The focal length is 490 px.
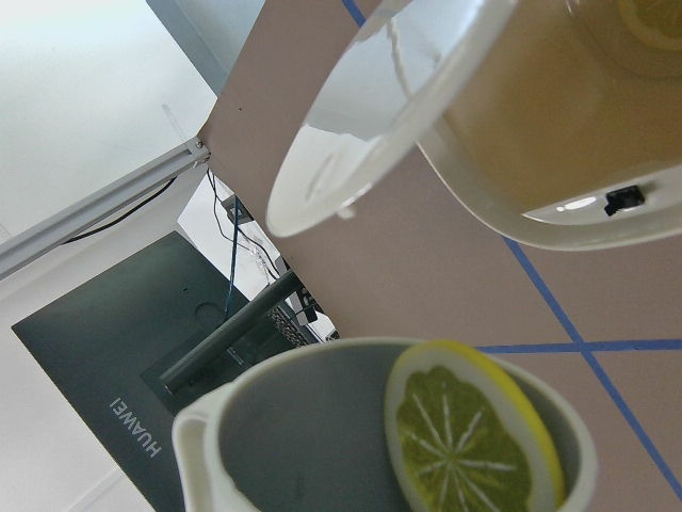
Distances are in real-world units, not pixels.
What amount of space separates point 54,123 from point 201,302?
4.619 ft

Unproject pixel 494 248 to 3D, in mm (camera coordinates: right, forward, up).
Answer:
(131, 424, 5)

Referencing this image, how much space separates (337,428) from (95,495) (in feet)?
8.24

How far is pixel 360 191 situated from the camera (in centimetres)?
10.0

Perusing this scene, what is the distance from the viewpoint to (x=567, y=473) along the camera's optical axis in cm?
12.4

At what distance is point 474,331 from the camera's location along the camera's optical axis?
515 mm

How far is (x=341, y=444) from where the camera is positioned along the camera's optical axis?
153 mm

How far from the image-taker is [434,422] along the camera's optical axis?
14.6 centimetres

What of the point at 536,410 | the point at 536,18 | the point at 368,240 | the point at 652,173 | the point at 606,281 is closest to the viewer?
the point at 536,410

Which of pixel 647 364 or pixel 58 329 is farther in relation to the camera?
pixel 58 329

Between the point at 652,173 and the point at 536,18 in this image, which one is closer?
the point at 652,173

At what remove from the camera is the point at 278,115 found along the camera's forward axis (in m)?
0.53

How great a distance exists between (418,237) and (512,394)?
1.182ft

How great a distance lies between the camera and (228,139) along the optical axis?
2.101ft

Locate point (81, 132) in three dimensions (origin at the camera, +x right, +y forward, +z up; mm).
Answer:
(-1003, 1893, 467)

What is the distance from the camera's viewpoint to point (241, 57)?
517 millimetres

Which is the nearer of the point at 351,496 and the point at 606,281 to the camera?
the point at 351,496

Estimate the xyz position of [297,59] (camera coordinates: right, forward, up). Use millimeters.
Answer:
(-41, 457, 181)

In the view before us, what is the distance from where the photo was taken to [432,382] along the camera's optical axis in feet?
0.48

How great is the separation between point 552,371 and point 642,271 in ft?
0.53

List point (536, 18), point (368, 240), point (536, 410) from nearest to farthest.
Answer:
1. point (536, 410)
2. point (536, 18)
3. point (368, 240)

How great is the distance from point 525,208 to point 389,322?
432 mm

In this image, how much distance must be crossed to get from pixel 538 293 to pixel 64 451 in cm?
238.3
